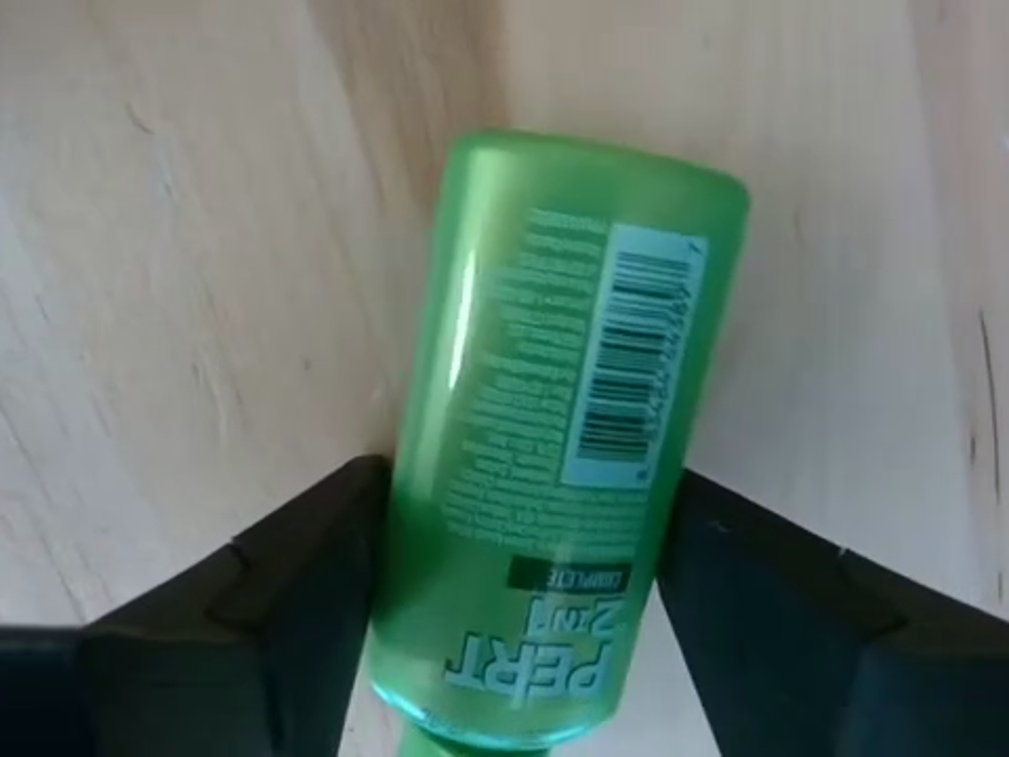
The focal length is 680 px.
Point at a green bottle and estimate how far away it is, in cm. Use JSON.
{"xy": [587, 232], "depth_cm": 7.7}
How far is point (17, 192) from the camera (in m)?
0.09
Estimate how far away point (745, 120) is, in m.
0.10
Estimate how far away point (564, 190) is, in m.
0.08
